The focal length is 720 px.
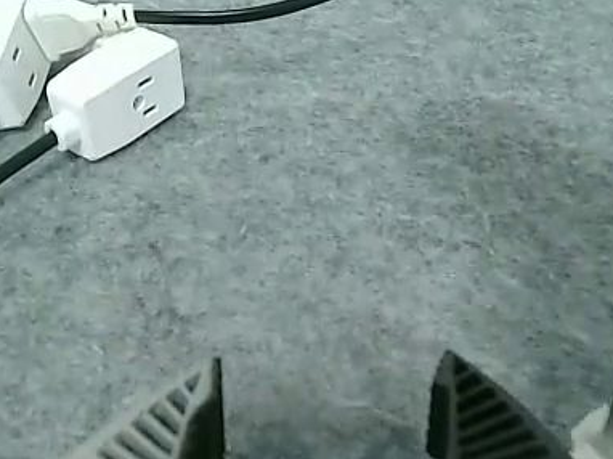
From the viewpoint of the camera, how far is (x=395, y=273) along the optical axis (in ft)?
0.796

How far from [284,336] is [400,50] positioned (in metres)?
0.170

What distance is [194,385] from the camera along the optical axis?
116 mm

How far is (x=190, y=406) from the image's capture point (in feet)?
0.354

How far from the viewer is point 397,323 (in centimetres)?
22.9

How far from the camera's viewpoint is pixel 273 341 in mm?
218

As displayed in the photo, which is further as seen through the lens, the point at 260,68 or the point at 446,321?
the point at 260,68

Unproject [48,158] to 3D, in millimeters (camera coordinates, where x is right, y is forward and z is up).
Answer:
(-92, 259, 25)

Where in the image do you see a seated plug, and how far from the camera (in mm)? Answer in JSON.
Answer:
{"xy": [64, 24], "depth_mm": 268}

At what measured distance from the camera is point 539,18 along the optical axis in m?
0.371

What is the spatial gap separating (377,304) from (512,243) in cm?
6.1

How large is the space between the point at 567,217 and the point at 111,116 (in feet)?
0.558

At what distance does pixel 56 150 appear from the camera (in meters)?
0.262

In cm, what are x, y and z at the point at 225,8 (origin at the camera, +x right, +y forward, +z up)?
(-3.8, 34.2, 10.3)

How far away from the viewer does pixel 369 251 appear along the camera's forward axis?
24.8 cm

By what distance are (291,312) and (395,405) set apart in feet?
0.142

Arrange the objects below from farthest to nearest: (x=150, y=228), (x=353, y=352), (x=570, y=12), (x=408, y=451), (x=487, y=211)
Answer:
(x=570, y=12) > (x=487, y=211) > (x=150, y=228) > (x=353, y=352) > (x=408, y=451)

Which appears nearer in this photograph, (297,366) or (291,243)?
(297,366)
